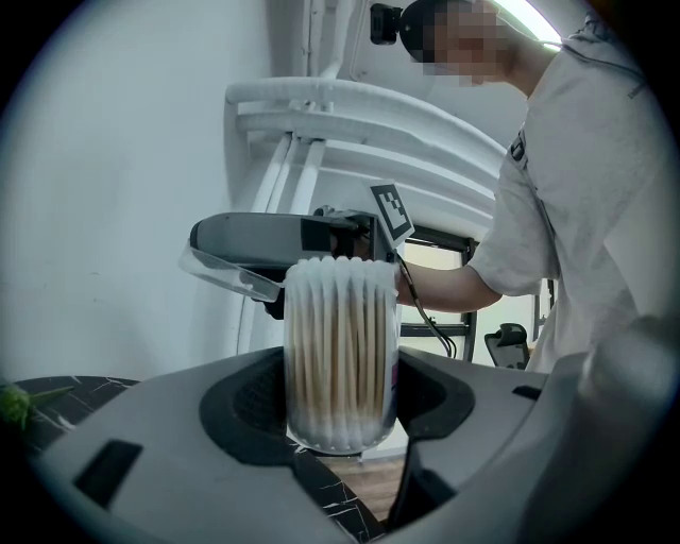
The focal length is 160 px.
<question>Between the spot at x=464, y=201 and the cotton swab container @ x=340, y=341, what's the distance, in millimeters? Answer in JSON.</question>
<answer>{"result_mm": 1725}</answer>
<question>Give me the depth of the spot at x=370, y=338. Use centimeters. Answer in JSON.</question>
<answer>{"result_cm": 6.7}</answer>
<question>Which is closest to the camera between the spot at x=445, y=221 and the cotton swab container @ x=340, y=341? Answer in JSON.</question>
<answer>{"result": "cotton swab container @ x=340, y=341"}</answer>
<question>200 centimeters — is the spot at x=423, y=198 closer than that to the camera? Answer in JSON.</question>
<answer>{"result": true}</answer>
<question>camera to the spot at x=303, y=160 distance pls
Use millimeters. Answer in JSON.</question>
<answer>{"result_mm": 887}</answer>
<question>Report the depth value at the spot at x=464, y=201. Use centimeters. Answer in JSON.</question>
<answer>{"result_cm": 117.7}</answer>
